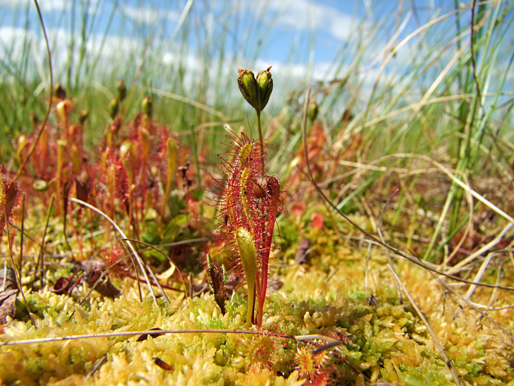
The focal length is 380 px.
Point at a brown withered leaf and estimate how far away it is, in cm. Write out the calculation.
Location: (218, 284)
Endpoints: (213, 261), (223, 314)
Size in pixels = sqrt((223 - 213)**2 + (314 - 261)**2) = 54 px
Physical size ~ 1.6 cm
Distance = focal length * physical size / size in pixels = 380 * 1.6 / 54 = 11.3 cm
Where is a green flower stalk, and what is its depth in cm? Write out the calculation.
Location: (256, 96)
Endpoints: (250, 71), (263, 175)
Size in pixels = sqrt((263 - 250)**2 + (175 - 71)**2) = 105 px
Physical size ~ 2.8 cm
Distance = focal length * physical size / size in pixels = 380 * 2.8 / 105 = 10.1 cm
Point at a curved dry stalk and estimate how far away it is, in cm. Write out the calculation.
Location: (131, 248)
Endpoints: (72, 197), (168, 302)
Size in pixels = sqrt((168 - 72)**2 + (302 - 197)**2) = 142 px
Physical size ~ 5.4 cm
Distance = focal length * physical size / size in pixels = 380 * 5.4 / 142 = 14.5 cm
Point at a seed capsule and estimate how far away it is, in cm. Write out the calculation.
Location: (264, 86)
Endpoints: (263, 109), (268, 67)
Size in pixels = sqrt((268 - 263)**2 + (109 - 67)**2) = 42 px
Physical size ~ 1.1 cm
Distance = focal length * physical size / size in pixels = 380 * 1.1 / 42 = 10.0 cm
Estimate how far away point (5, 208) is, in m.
0.120
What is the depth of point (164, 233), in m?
0.191
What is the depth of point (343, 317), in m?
0.130
